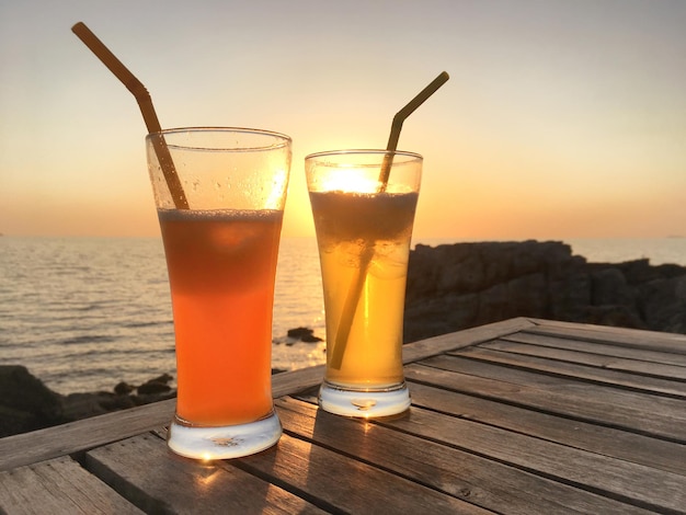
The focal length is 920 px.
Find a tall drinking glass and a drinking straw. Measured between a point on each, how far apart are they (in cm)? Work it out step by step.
Tall drinking glass: at (221, 283), depth ≈ 50.1 cm
Drinking straw: at (369, 249), depth ≈ 57.0 cm
Offset across the image ≈ 8.5 cm
Depth offset = 57.0 − 50.1 = 6.9 cm
Total distance = √(offset across the image² + depth offset²) = √(8.5² + 6.9²) = 10.9 cm
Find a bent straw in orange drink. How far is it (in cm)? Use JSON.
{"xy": [141, 103], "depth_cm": 50.8}
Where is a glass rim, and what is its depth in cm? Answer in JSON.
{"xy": [223, 129], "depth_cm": 49.4}
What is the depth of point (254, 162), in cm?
49.7
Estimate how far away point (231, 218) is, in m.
0.50
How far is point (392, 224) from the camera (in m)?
0.57
